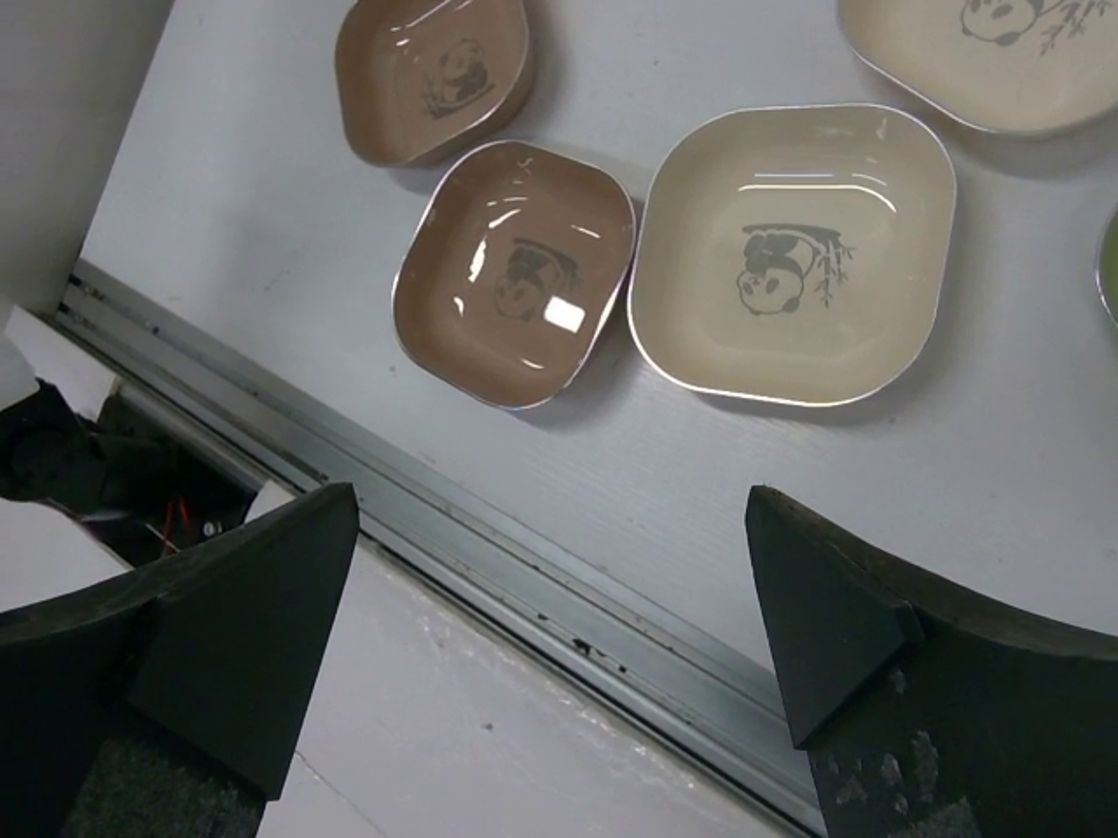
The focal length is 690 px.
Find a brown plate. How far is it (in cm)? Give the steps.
Location: (517, 261)
Endpoints: (460, 388), (565, 158)
Size in pixels = √((565 − 460)² + (388 − 158)²) = 253 px
Actual size ≈ 14.6 cm
Distance from the camera = focal length × actual size ÷ size in pixels = 690 × 14.6 ÷ 253 = 39.8 cm
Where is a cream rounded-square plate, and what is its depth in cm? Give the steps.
Location: (797, 227)
Endpoints: (644, 224), (942, 274)
Size in pixels = √((942 − 644)² + (274 − 224)²) = 302 px
Actual size ≈ 14.4 cm
Distance from the camera = focal length × actual size ÷ size in pixels = 690 × 14.4 ÷ 302 = 32.9 cm
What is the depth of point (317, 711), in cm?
44.7
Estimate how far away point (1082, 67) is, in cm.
30.6
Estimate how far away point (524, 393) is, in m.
0.40
